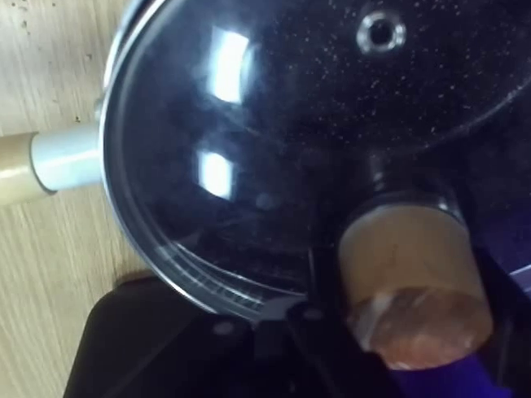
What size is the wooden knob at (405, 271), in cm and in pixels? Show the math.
True span ≈ 4.2 cm
Endpoints: (388, 206), (432, 366)
Span in the image = √((432 − 388)² + (366 − 206)²) = 166 px
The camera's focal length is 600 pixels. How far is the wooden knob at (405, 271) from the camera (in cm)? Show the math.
Distance from the camera = focal length × true span ÷ span in the image = 600 × 4.2 ÷ 166 = 15.2 cm
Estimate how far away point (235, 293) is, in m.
0.194
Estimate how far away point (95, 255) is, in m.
0.376
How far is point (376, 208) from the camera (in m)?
0.161
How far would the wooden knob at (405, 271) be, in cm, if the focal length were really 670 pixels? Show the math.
Distance from the camera = focal length × true span ÷ span in the image = 670 × 4.2 ÷ 166 = 17.0 cm
